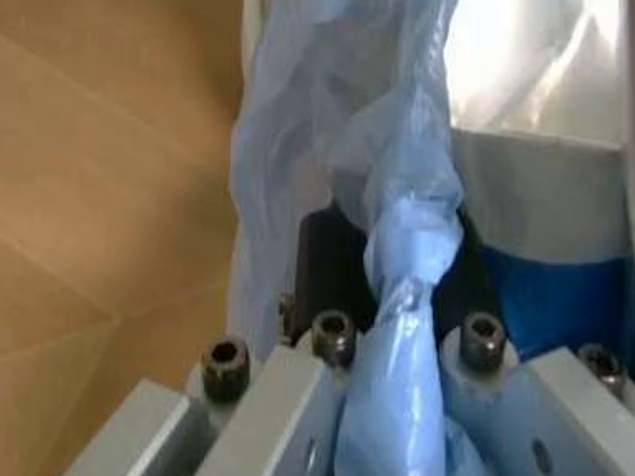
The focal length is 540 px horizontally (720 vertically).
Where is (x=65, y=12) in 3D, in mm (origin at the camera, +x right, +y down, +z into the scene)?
(-278, -187, 590)

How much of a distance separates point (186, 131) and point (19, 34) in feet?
0.661

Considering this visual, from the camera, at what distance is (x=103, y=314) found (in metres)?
0.473

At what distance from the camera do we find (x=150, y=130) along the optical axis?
549 millimetres

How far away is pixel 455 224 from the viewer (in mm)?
110

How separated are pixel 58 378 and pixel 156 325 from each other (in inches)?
3.22

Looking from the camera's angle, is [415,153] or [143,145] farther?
[143,145]

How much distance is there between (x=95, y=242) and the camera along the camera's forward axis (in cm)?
49.6

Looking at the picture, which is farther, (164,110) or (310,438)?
(164,110)

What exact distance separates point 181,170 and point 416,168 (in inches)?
17.98

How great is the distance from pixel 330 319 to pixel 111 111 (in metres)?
0.509

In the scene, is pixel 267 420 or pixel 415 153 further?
pixel 415 153

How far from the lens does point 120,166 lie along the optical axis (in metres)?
0.529

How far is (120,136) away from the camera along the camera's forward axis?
541 mm

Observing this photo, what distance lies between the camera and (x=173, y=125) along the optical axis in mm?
555

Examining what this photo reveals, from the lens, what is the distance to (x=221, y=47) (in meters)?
0.602

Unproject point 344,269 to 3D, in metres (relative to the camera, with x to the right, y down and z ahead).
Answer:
(0.006, 0.005, 0.115)
